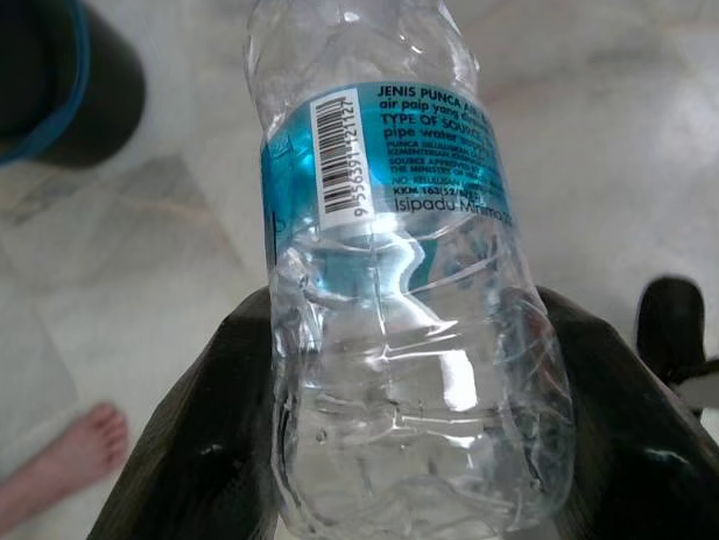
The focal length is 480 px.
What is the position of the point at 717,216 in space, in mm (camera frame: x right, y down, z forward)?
(447, -67, 585)

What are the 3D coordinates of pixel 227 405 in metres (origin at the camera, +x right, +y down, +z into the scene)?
(-0.017, 0.017, 0.062)

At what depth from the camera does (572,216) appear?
1.999 ft

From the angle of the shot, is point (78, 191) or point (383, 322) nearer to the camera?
point (383, 322)

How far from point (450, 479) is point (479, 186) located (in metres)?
0.045

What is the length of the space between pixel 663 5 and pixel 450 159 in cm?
72.3

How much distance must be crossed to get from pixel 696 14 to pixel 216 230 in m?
0.710

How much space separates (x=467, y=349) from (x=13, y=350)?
3.131 ft

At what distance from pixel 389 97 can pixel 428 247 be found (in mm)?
26

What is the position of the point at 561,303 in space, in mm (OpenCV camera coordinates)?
(34, 6, 79)

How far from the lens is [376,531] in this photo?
70mm

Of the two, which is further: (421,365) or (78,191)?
(78,191)

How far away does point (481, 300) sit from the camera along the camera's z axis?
7.1 centimetres

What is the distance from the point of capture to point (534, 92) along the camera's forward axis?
2.042ft

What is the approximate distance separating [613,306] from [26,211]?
93.2 centimetres

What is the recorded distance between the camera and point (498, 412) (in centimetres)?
6.7

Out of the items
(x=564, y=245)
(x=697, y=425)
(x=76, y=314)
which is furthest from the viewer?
(x=76, y=314)

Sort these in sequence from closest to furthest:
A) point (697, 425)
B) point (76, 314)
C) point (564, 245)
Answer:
1. point (697, 425)
2. point (564, 245)
3. point (76, 314)

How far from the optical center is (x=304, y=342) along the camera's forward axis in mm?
71

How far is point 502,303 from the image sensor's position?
0.072 m

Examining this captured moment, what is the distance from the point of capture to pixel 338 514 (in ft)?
0.229

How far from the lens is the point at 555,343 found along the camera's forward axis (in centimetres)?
7.1
